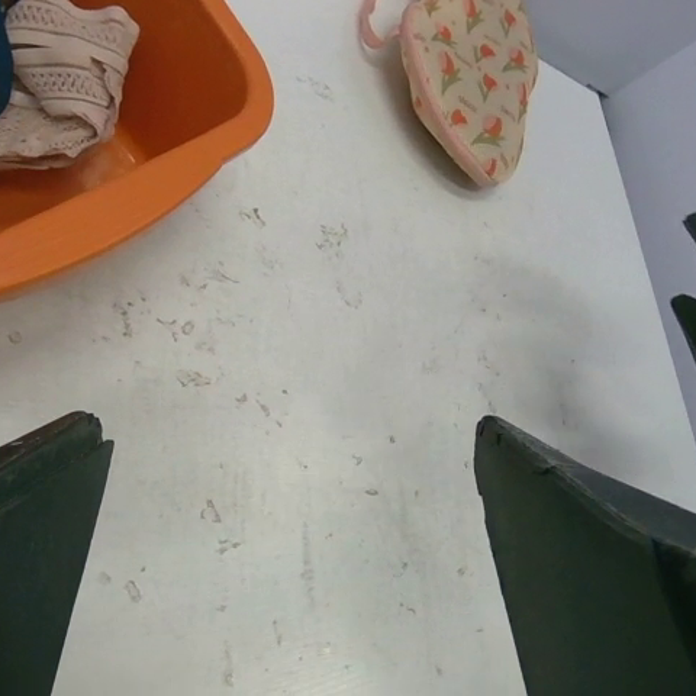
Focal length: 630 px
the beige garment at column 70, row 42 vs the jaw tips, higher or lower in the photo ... higher
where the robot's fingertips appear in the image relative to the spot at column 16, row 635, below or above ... above
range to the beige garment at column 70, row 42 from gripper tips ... 10.2 in
